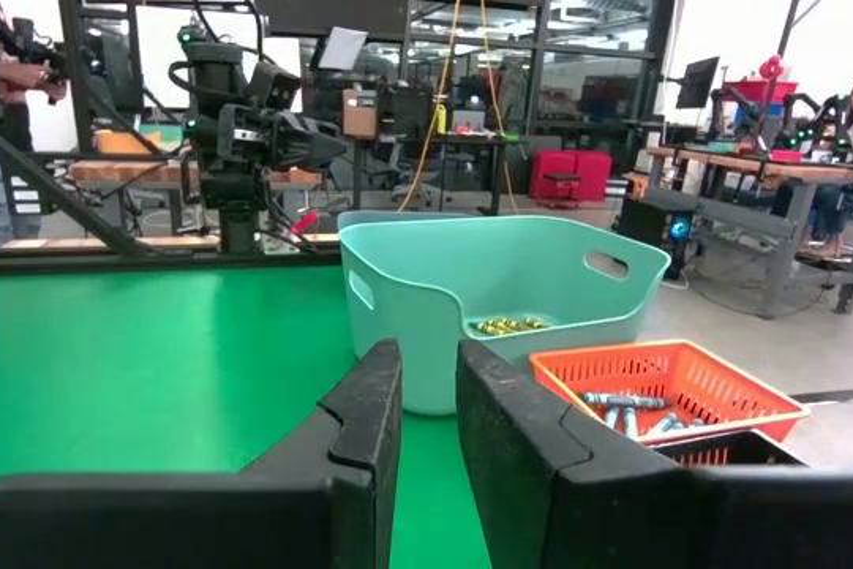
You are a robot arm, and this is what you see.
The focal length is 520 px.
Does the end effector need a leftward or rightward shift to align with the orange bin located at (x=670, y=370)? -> right
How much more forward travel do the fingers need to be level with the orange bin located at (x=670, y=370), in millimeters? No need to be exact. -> 278 millimeters
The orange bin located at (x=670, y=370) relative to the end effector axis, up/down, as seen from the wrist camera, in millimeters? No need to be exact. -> down by 164 millimeters
